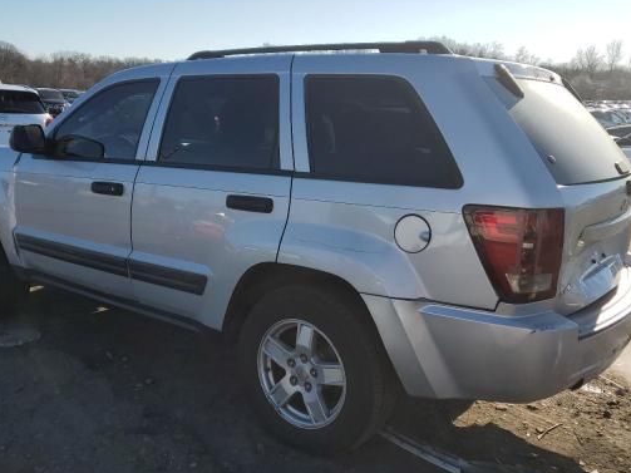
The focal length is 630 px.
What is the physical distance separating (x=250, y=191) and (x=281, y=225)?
27 cm

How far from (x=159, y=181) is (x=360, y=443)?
1744 mm

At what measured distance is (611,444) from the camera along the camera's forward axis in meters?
3.37

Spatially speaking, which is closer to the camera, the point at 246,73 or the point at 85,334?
the point at 246,73

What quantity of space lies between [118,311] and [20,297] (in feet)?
2.42

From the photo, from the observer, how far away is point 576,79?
76457 mm

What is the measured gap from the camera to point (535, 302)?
2.54 m

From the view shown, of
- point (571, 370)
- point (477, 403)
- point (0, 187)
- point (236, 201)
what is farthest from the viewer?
point (0, 187)

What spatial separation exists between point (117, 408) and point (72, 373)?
1.94 feet

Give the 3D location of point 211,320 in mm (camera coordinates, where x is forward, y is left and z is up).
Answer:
(3383, 560, -452)

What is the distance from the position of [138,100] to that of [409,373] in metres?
2.34

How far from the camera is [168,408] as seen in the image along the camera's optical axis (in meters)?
3.53

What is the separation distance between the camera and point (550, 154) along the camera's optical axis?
2.69 m

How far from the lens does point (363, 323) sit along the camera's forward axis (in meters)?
2.84

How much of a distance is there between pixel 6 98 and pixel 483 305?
33.2 feet

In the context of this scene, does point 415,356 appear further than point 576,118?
No

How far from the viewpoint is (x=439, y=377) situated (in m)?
2.67

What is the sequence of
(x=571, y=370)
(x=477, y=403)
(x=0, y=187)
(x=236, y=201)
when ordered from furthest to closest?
(x=0, y=187) → (x=477, y=403) → (x=236, y=201) → (x=571, y=370)

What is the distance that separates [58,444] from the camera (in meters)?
3.09

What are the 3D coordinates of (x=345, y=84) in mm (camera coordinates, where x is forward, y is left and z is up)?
(3005, -141, 717)

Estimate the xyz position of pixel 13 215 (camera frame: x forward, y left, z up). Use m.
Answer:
(4.42, 2.14, 0.15)

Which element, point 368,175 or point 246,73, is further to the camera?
point 246,73

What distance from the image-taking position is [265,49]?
3573mm
